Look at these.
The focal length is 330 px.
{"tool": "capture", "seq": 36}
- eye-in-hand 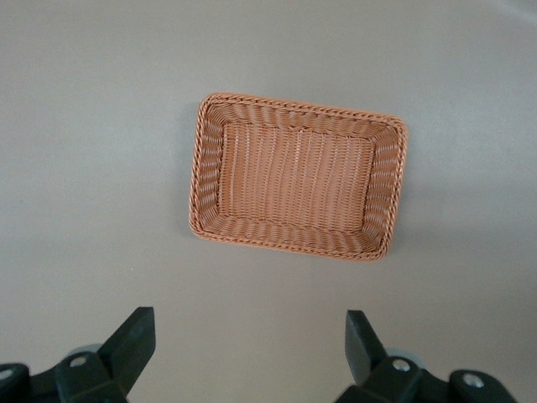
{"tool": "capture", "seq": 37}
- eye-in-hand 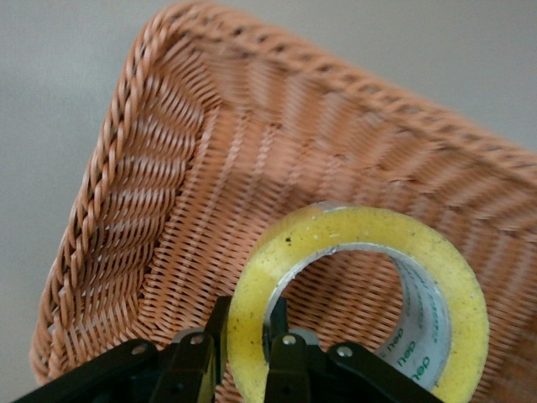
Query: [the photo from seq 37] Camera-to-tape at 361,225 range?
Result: Approximately 5.1 inches.
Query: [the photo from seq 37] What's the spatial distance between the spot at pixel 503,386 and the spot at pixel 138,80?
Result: Roughly 12.6 inches.
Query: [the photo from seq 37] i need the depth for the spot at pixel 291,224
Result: I'd estimate 5.4 inches.
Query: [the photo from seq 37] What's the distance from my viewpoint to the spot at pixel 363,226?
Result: Its depth is about 5.1 inches.
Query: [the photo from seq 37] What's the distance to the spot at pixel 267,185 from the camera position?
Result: Close to 9.1 inches.
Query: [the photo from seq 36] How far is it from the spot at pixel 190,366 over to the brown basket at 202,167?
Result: Close to 15.6 inches.
